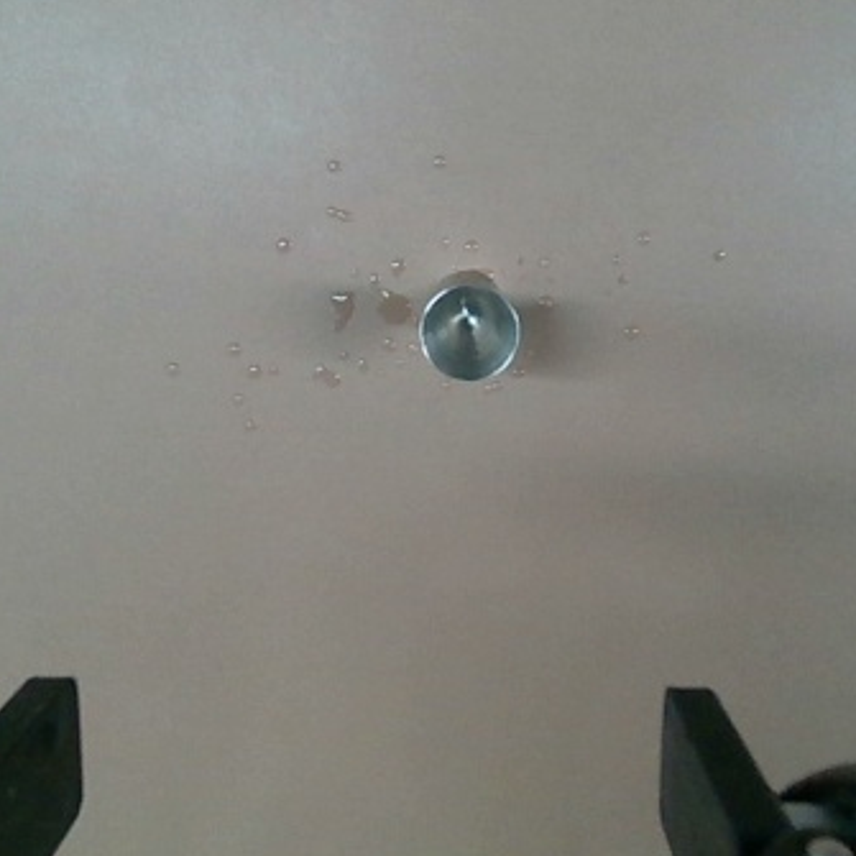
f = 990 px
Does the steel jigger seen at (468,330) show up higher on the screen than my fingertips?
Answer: yes
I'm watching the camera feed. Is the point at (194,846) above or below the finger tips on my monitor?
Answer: below
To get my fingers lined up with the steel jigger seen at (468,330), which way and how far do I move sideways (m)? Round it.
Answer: right 0.03
